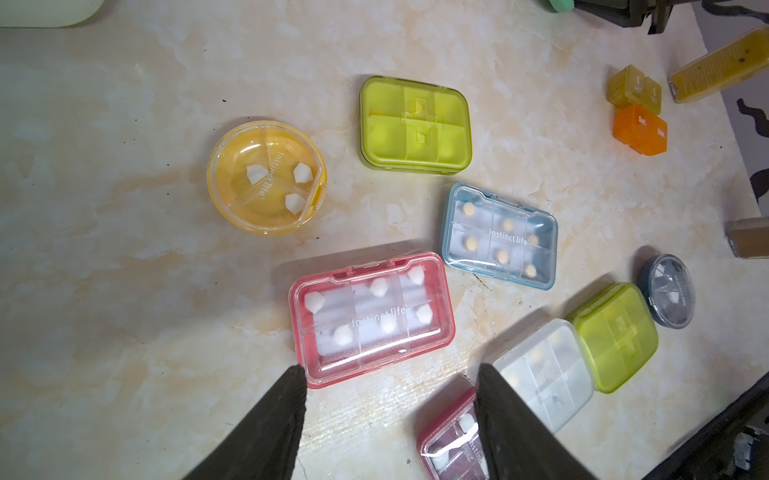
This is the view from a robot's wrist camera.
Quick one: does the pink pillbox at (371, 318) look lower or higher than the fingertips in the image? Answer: higher
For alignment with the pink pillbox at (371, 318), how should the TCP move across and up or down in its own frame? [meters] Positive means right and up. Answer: -0.010, -0.046
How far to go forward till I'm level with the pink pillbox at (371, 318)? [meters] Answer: 0.080
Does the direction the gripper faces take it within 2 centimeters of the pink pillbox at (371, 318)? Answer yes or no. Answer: no
